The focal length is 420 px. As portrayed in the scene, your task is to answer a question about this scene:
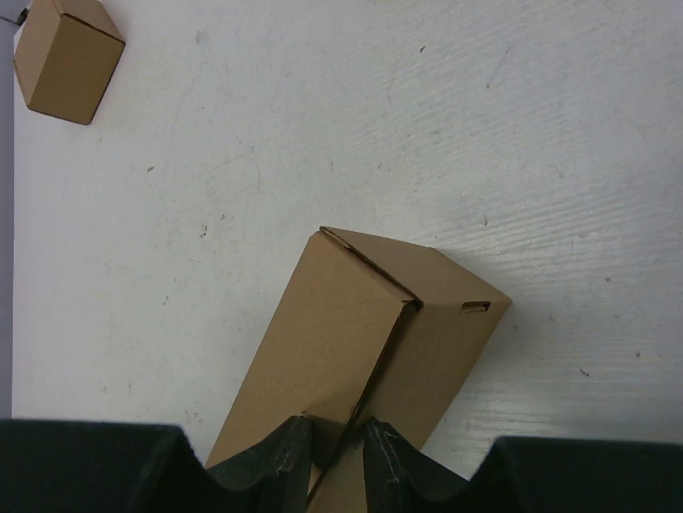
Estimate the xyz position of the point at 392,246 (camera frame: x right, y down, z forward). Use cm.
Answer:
(2.1, -0.3, 16.5)

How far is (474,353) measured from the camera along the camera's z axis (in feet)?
0.621

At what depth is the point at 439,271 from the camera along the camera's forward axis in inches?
6.62

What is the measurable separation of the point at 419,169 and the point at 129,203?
319mm

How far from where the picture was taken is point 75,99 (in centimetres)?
46.0

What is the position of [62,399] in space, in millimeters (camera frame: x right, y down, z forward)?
(-328, 170, 491)

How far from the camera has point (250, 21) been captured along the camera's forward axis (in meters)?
0.322

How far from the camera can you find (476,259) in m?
0.204

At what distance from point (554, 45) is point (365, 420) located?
0.181m

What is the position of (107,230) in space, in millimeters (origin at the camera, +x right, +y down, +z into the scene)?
(-248, -26, 445)

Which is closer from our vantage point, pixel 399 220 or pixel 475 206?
pixel 475 206

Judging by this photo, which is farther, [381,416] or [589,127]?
[589,127]

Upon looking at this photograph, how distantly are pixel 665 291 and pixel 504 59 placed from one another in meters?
0.125

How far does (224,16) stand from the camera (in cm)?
34.2

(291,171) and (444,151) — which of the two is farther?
(291,171)

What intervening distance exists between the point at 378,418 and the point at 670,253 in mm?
128

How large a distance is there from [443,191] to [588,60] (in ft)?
0.274

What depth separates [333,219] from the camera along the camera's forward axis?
0.259 meters

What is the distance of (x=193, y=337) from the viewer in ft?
1.112

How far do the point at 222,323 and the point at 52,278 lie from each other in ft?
1.149

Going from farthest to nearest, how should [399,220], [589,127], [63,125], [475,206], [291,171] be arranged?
[63,125] > [291,171] > [399,220] > [475,206] > [589,127]

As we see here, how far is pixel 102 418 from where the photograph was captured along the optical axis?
0.425m

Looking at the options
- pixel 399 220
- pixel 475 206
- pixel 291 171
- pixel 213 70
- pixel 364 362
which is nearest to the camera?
pixel 364 362
